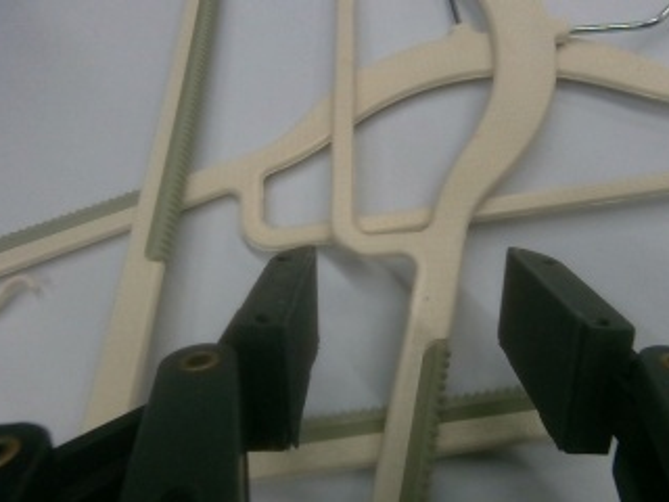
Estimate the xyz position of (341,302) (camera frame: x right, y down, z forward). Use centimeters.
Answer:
(0.2, 1.4, 12.3)

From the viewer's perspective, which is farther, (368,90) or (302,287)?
(368,90)

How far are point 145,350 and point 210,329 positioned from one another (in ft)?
0.054

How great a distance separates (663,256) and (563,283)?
0.064 meters

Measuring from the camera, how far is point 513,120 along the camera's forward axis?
0.432 feet

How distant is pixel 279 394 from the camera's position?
0.071 metres

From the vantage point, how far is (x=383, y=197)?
0.444ft

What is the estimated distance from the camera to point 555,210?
126mm

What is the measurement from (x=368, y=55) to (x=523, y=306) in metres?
0.113

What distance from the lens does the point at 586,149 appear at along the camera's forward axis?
0.437ft

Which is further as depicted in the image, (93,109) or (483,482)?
(93,109)

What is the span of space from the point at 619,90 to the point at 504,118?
0.141 feet

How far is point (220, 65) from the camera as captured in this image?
6.49 inches

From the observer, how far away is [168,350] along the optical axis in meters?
0.124

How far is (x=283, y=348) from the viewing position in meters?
0.070

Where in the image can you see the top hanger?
(450, 252)

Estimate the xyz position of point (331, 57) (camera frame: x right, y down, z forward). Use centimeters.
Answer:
(-0.1, -6.8, 16.1)

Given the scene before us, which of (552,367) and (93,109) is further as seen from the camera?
(93,109)
